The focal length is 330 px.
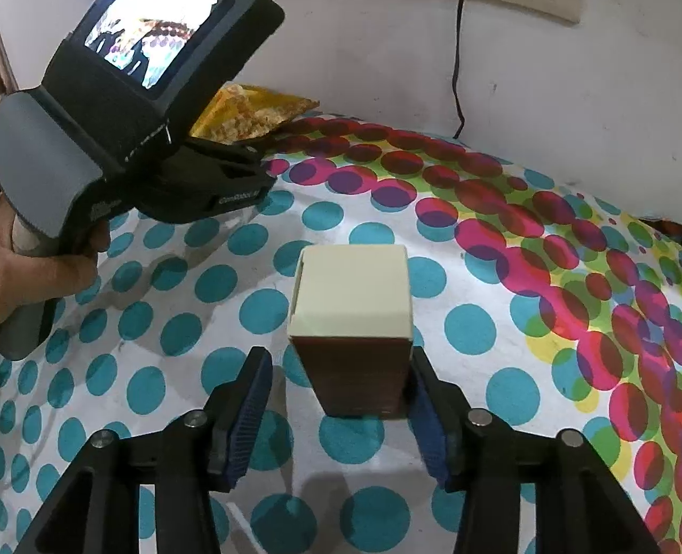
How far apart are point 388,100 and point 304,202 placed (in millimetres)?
125

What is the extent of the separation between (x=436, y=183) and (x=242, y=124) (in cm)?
14.3

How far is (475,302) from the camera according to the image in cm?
14.3

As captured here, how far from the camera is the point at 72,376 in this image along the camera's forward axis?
0.13 metres

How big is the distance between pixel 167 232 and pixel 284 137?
12.7 cm

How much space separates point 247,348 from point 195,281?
5.5 centimetres

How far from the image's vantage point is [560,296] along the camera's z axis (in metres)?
0.14

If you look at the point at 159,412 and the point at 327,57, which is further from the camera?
the point at 327,57

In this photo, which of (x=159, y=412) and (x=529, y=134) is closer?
(x=159, y=412)

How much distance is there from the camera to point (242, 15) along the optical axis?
81 millimetres

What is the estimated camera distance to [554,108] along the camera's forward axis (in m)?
0.17

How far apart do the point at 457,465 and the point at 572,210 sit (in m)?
0.19

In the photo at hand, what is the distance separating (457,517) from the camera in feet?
0.29

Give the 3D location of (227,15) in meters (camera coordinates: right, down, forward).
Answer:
(-0.038, -0.089, 0.080)

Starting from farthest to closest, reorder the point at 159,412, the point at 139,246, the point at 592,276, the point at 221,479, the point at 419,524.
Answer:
the point at 139,246
the point at 592,276
the point at 159,412
the point at 419,524
the point at 221,479

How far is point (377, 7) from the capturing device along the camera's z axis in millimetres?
181

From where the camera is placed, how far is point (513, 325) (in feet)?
0.44

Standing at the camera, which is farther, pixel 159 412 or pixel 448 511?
pixel 159 412

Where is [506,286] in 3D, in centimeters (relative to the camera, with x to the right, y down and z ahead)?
(8.1, 0.5, 14.6)

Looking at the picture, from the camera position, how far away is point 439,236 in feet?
0.56

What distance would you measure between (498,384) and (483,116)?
0.619ft

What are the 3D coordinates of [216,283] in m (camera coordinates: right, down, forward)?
(-0.065, 0.004, 0.164)

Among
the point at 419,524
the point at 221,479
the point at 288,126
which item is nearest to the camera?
the point at 221,479
